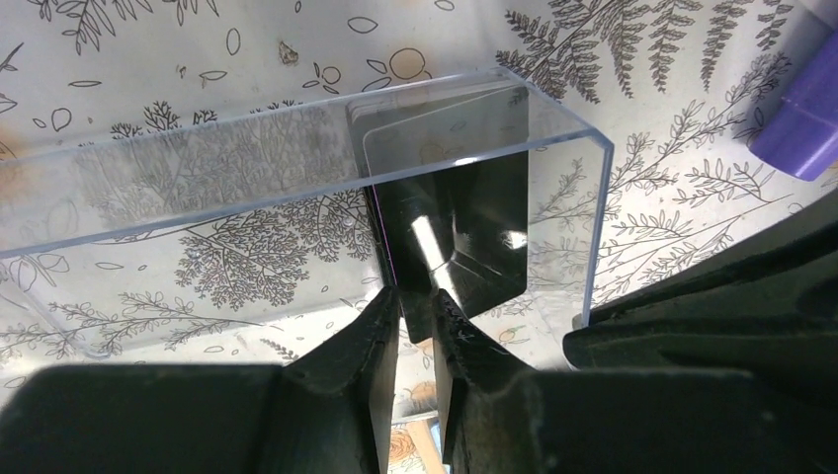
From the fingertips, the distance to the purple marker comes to 14.8 centimeters.
